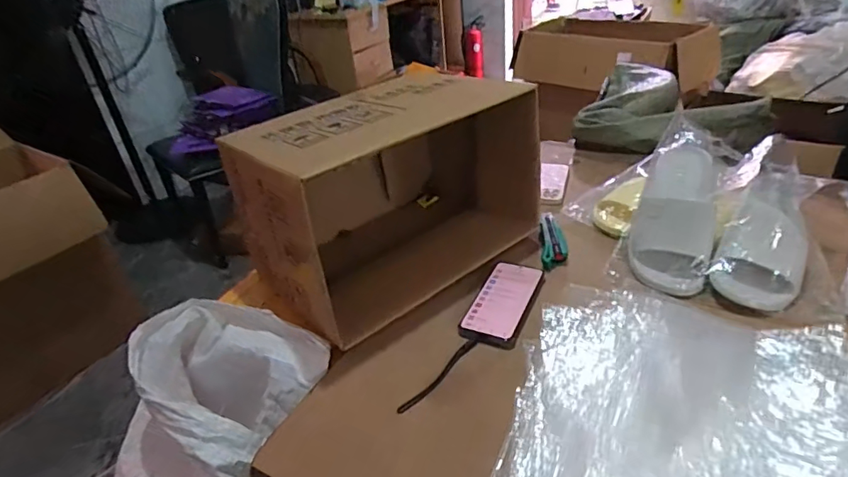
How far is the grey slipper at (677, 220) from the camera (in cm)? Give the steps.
Edges: (694, 145), (657, 290)
Real size parallel to the image plane ≈ 22.6 cm
Apparent size = √((694 − 657)² + (290 − 145)²) = 150 px
Focal length ≈ 500 px
Depth = focal length × real size ÷ apparent size = 500 × 22.6 ÷ 150 = 75.3 cm
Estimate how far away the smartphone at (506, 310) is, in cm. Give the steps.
Edges: (518, 264), (482, 342)
Real size parallel to the image plane ≈ 12.2 cm
Apparent size = √((518 − 482)² + (342 − 264)²) = 86 px
Depth = focal length × real size ÷ apparent size = 500 × 12.2 ÷ 86 = 70.9 cm
